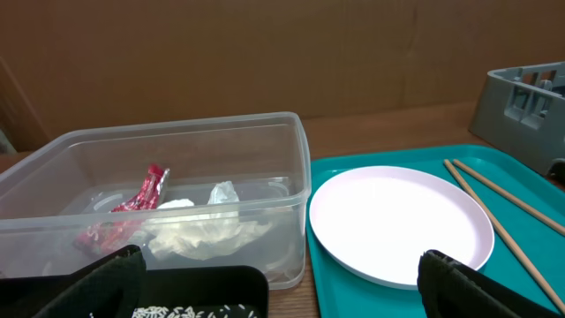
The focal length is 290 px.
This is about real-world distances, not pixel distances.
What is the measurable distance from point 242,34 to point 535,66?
511 millimetres

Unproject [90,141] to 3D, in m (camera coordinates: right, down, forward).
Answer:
(-0.258, -0.024, 0.380)

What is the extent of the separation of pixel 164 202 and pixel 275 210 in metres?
0.229

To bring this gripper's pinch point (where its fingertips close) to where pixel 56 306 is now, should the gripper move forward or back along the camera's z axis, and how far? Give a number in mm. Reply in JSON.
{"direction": "back", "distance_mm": 36}

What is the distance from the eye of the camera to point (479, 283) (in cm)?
7.0

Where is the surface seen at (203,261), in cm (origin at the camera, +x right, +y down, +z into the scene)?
(-7.1, 9.1, 25.6)

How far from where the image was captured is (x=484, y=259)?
262 millimetres

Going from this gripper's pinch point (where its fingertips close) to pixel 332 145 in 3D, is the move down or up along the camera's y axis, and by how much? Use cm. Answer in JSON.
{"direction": "up", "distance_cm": 6.0}

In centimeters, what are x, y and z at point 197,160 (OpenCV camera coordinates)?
(-12.1, 0.1, 40.4)

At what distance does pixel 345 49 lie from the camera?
55.8 cm

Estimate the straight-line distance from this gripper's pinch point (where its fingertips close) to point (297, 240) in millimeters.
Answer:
161

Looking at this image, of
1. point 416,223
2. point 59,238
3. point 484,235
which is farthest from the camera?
point 416,223

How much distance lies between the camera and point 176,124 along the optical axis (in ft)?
1.243

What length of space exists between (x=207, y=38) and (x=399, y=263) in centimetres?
48.7

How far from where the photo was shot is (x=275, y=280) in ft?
0.887

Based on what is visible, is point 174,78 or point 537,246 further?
point 174,78

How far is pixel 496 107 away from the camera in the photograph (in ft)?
1.491

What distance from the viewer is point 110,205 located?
0.398m

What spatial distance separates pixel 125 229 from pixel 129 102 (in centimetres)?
44.5

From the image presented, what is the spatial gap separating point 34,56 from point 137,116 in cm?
20.4

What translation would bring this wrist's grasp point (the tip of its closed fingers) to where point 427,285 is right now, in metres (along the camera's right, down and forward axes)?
(0.047, 0.006, -0.005)

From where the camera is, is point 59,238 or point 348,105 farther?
point 348,105

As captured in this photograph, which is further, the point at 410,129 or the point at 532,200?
the point at 410,129

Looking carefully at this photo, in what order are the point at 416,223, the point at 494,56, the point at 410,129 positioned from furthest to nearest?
the point at 494,56 → the point at 410,129 → the point at 416,223

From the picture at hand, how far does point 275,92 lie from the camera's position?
59.2cm

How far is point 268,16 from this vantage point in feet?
1.705

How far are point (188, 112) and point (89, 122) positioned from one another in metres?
0.219
